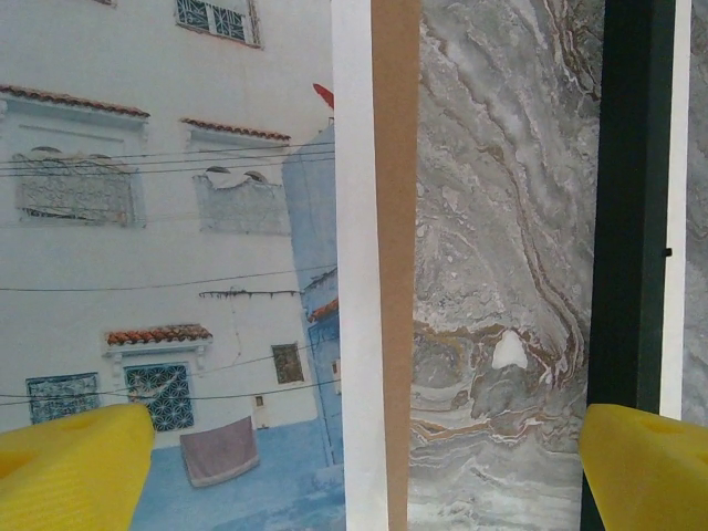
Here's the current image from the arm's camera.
extra depth of the spot at pixel (583, 134) over the spot at pixel (396, 153) - 5.2 centimeters
extra depth of the spot at pixel (496, 230) over the spot at pixel (93, 281) - 7.0 centimeters
measured depth of the spot at pixel (560, 397) - 20.9 centimeters
